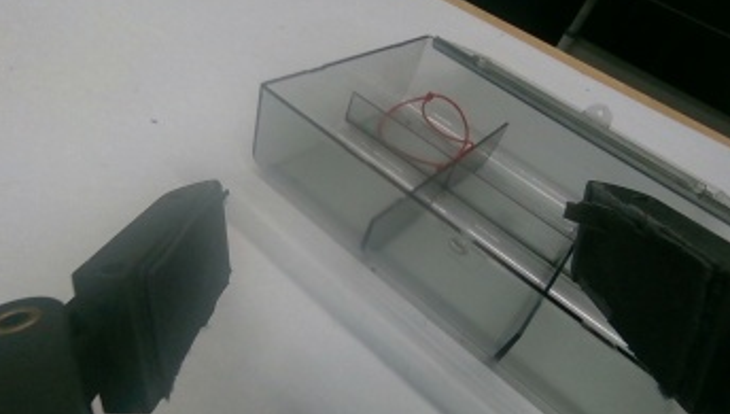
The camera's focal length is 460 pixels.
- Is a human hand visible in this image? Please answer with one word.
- No
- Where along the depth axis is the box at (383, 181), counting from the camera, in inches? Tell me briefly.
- 5.8 inches.
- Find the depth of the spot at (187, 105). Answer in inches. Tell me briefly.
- Depth: 8.6 inches.
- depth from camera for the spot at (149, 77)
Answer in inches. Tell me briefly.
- About 8.9 inches from the camera.
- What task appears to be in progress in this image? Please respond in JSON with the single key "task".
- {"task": "placing an item into or retrieving an item from a compartmented container with a gripper"}
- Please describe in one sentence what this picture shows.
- Two dark gripper fingers are positioned near a transparent, divided plastic box on a white surface, with a thin red loop resting in the box.
